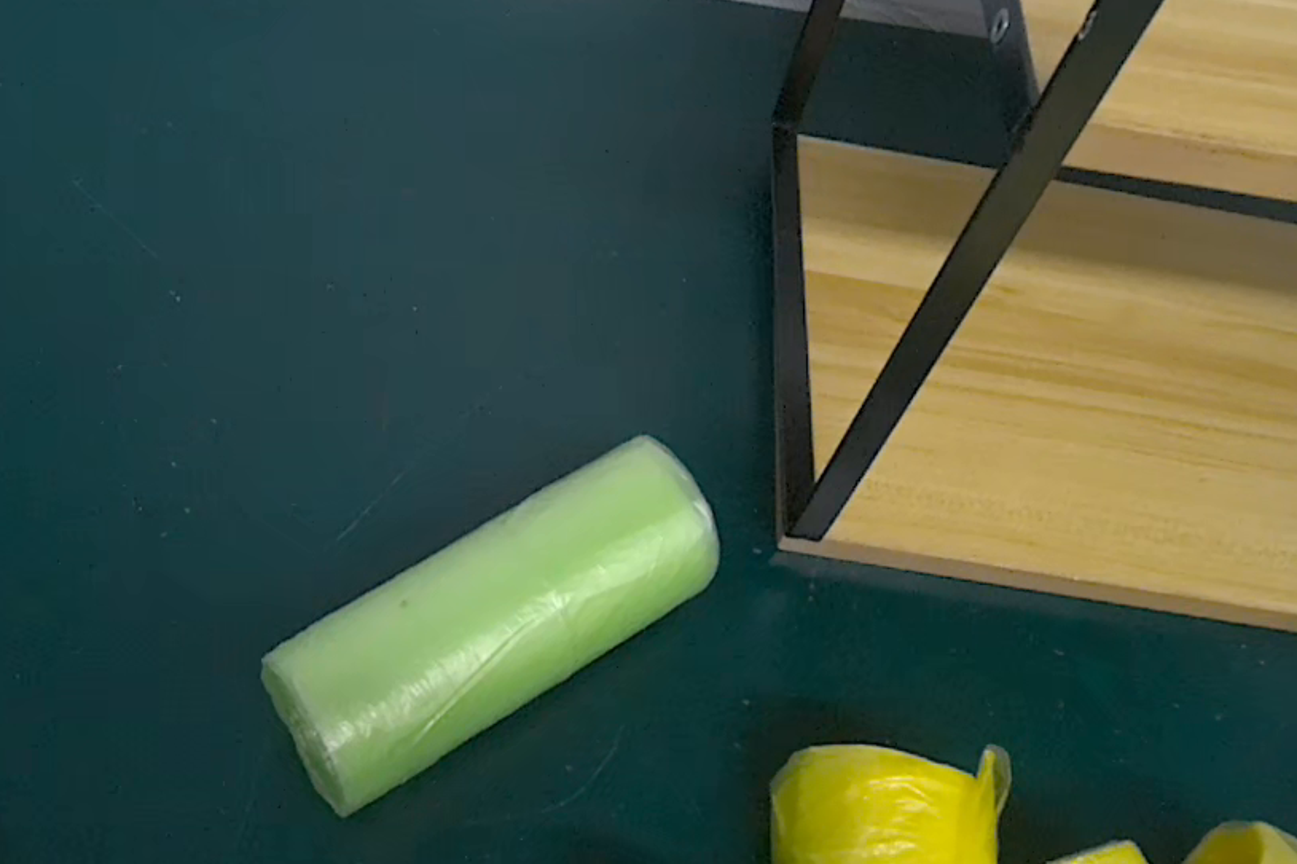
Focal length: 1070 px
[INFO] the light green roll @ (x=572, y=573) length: 0.136 m
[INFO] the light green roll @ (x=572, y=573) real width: 0.047 m
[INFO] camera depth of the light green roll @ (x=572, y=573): 0.313 m
